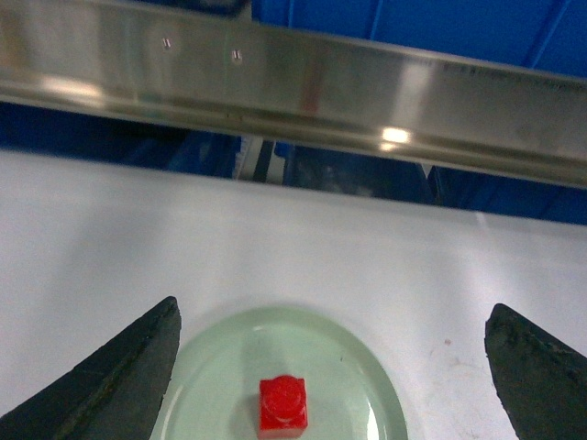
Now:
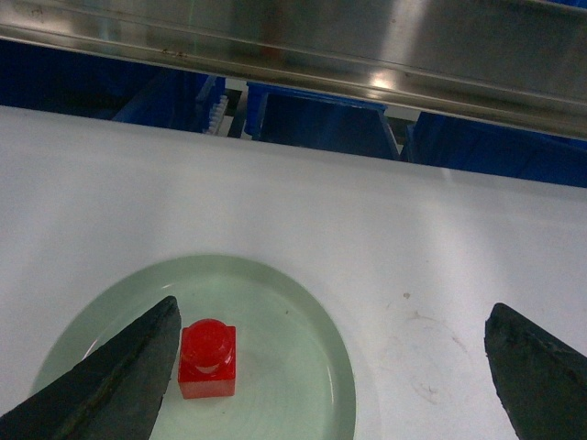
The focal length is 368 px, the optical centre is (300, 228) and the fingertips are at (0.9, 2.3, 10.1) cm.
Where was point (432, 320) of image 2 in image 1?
[472, 366]
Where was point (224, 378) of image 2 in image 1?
[298, 427]
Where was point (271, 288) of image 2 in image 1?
[327, 337]
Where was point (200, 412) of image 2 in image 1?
out of view
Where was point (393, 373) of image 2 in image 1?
[439, 418]
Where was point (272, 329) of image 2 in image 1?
[330, 377]
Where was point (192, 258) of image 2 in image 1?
[256, 311]
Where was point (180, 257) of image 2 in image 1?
[244, 310]
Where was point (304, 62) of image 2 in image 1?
[333, 123]
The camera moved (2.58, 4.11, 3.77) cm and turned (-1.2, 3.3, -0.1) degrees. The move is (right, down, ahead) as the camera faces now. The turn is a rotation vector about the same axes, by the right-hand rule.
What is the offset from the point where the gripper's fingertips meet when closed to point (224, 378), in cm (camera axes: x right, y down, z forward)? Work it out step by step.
Match in image 1: (298, 427)
Lens distortion: small
Without the rotation = (298, 427) rotated by (1.2, -3.3, 0.1) degrees = (277, 418)
Shift in x = 277 - 224 = 53 px
Pixels from centre = 277 - 300 = -23 px
Depth = (focal length · move right - pixels from centre · move ahead) / shift = (368 · 2.58 - (-23) · 3.77) / 53 = (949.44 - (-86.71)) / 53 = 1036.15 / 53 = 19.6 cm
Right of the camera = (x - centre x) · depth / focal length = (224 - 300) · 19.6 / 368 = -4.0 cm
Down from the camera = (y - centre y) · depth / focal length = (378 - 228) · 19.6 / 368 = 8.0 cm
From the fingertips = (right, down, depth) - fingertips = (-4.0, 8.0, 19.6) - (0.9, 2.3, 10.1) = (-4.9, 5.7, 9.5) cm
Would closing now pinch that exact spot? no
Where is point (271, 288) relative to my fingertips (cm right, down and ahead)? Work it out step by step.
Match in image 1: (327, 337)
Lens distortion: small
Without the rotation = (327, 337) rotated by (1.2, -3.3, 0.1) degrees = (305, 328)
Shift in y = 328 - 288 = 40 px
Pixels from centre = 328 - 228 = 100 px
Depth = (focal length · move down - pixels from centre · move ahead) / shift = (368 · 4.11 - 100 · 3.77) / 40 = (1512.48 - 377) / 40 = 1135.48 / 40 = 28.4 cm
Right of the camera = (x - centre x) · depth / focal length = (271 - 300) · 28.4 / 368 = -2.2 cm
Down from the camera = (y - centre y) · depth / focal length = (288 - 228) · 28.4 / 368 = 4.6 cm
From the fingertips = (right, down, depth) - fingertips = (-2.2, 4.6, 28.4) - (0.9, 2.3, 10.1) = (-3.1, 2.3, 18.3) cm
Would closing now pinch that exact spot? no
